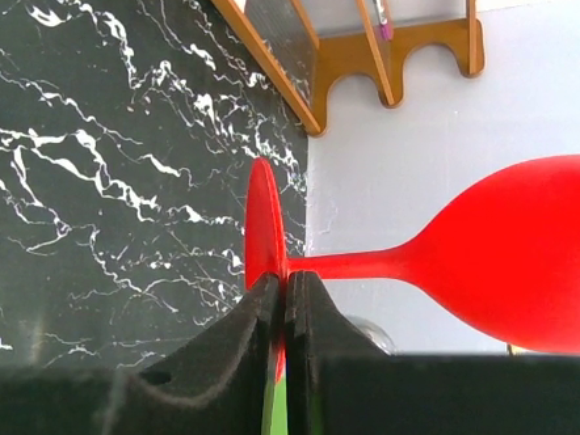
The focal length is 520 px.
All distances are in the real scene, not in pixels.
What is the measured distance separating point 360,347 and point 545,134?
831mm

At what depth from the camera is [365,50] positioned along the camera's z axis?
2.959 ft

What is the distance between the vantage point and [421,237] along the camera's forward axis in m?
0.18

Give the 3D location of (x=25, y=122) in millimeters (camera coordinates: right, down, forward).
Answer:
(-175, -63, 349)

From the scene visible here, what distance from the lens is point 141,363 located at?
0.45m

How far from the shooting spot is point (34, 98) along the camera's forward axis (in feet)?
1.17

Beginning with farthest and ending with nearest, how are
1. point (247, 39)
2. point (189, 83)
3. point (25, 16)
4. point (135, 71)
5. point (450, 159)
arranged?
point (450, 159), point (247, 39), point (189, 83), point (135, 71), point (25, 16)

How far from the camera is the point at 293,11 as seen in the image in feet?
2.71

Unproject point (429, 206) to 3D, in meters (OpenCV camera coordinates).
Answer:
(0.230, -0.018, 0.840)

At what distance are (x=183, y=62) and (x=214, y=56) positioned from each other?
0.224ft

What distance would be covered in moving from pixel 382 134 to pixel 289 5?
0.849 feet

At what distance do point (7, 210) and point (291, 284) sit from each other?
0.27 m

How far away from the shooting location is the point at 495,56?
0.84 metres

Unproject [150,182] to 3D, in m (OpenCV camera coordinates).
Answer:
(-0.126, -0.031, 0.474)

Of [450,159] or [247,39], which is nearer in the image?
[247,39]

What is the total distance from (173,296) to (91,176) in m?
0.15

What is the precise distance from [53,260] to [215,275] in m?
0.23

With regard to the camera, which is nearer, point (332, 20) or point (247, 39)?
point (247, 39)

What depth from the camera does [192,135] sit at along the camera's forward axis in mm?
544

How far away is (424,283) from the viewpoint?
0.18 metres

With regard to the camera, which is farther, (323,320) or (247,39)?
(247,39)

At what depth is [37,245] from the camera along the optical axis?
355 mm

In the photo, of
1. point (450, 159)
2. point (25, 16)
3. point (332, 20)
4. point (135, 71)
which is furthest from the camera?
point (332, 20)
